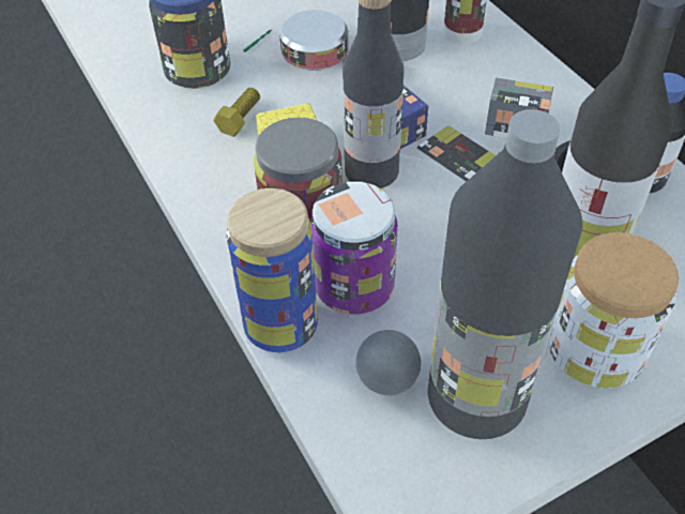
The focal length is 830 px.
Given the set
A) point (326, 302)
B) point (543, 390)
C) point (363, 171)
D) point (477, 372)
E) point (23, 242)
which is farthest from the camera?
point (23, 242)

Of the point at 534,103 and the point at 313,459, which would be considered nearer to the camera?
the point at 313,459

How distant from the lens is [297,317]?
28.56 inches

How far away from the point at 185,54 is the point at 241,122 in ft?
0.359

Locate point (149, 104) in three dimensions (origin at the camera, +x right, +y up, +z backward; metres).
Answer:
(-0.230, 0.182, -0.993)

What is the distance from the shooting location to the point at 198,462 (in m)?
1.686

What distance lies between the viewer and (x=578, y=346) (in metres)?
0.702

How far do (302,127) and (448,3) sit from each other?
35.7cm

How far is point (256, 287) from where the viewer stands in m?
0.686

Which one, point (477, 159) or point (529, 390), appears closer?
point (529, 390)

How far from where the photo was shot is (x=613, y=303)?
25.53 inches

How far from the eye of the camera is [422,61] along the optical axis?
3.401ft

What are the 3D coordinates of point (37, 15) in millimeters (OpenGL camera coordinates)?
(-985, 781, -2694)

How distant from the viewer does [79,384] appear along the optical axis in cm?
180.7

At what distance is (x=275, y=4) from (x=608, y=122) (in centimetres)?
59.8

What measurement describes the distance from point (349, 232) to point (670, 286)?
0.862ft

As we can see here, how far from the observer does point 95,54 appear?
105.7 cm
